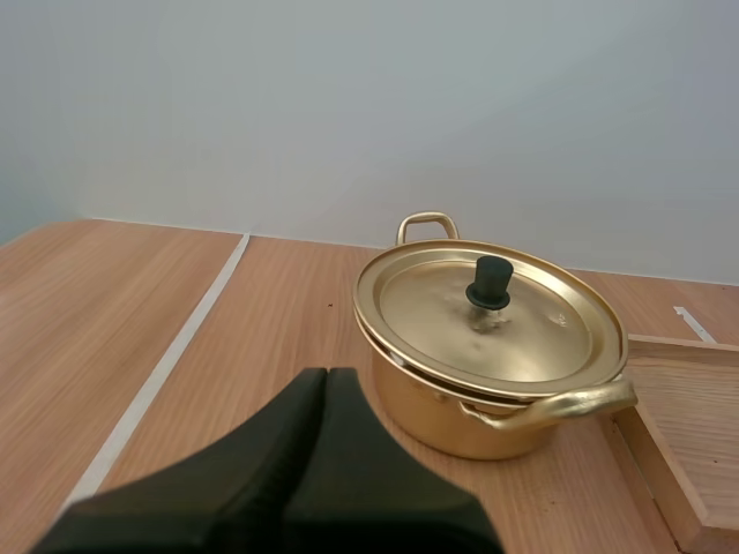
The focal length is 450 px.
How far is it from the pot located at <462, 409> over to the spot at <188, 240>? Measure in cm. 36 centimetres
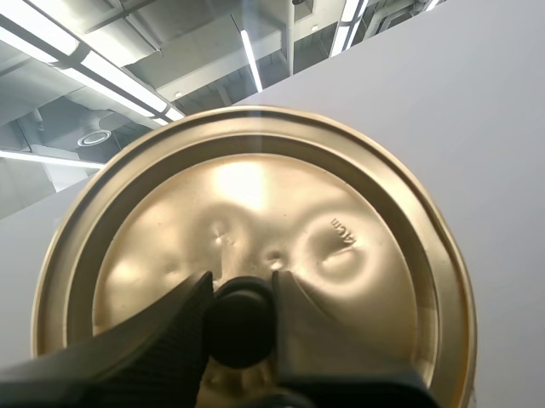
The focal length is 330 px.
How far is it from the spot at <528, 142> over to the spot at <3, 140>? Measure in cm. 75 centimetres
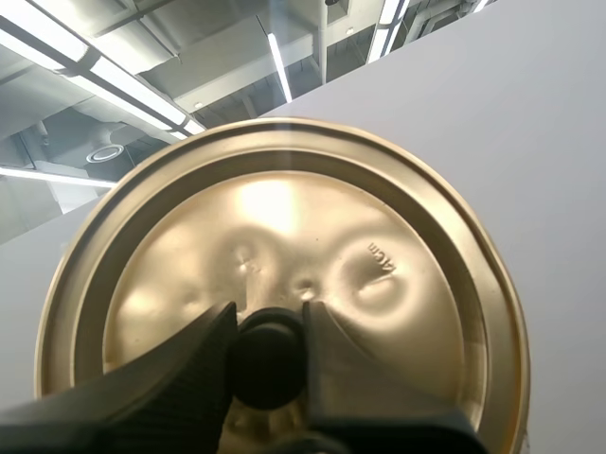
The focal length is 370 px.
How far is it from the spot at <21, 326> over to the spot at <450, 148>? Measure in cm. 27 centimetres
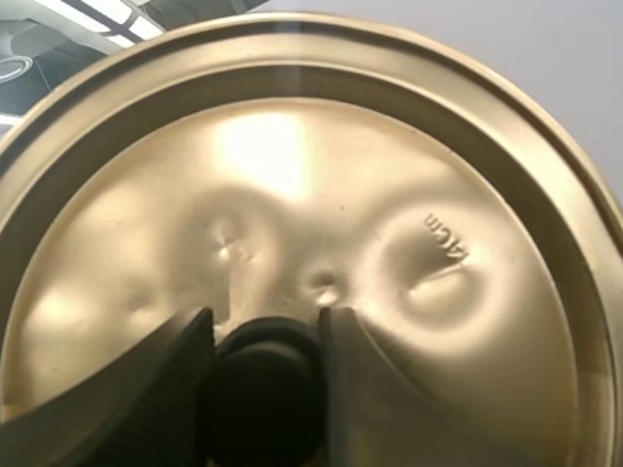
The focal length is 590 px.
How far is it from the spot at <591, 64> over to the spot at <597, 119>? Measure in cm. 2 centimetres
